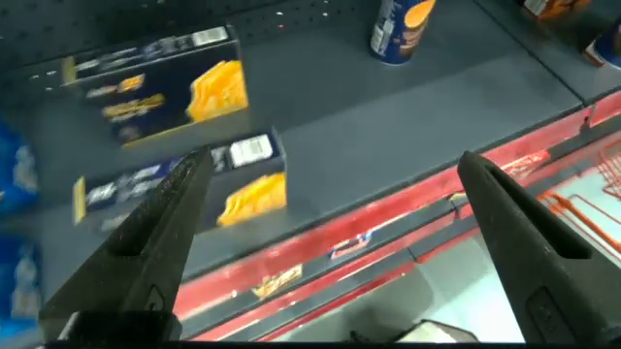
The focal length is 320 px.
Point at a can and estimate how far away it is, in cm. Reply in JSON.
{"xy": [404, 14], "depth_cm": 38.4}
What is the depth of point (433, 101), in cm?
42.9
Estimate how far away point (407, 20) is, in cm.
39.2
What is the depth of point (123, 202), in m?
0.23
